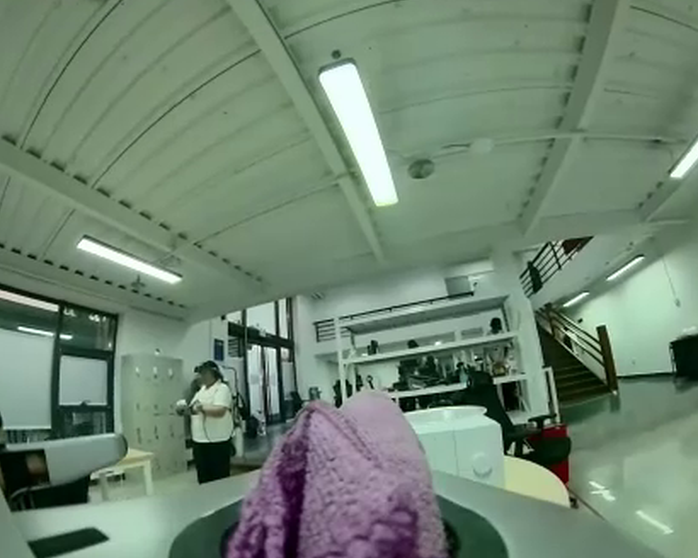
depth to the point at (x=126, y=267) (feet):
9
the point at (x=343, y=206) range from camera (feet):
9
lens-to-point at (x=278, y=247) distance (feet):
10
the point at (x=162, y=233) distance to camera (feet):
8
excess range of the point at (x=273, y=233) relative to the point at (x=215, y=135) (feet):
4
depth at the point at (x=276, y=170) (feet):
7
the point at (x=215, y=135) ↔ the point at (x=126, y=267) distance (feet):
8
